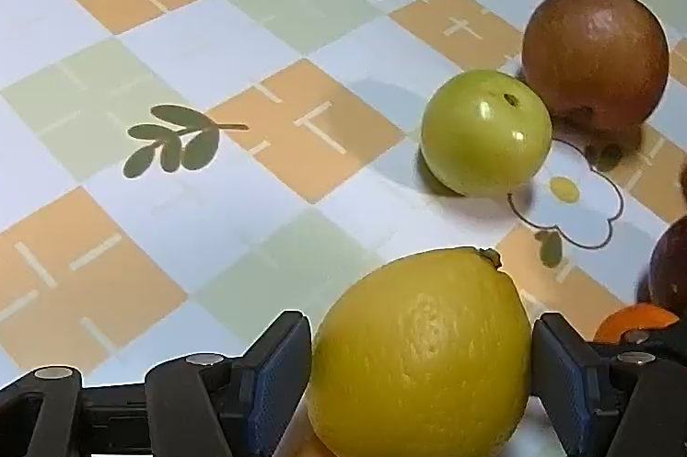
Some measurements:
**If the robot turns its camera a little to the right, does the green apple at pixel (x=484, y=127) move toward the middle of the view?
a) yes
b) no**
a

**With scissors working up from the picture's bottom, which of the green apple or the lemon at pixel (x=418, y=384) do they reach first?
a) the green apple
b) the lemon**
b

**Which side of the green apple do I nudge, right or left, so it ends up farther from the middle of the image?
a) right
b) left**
b

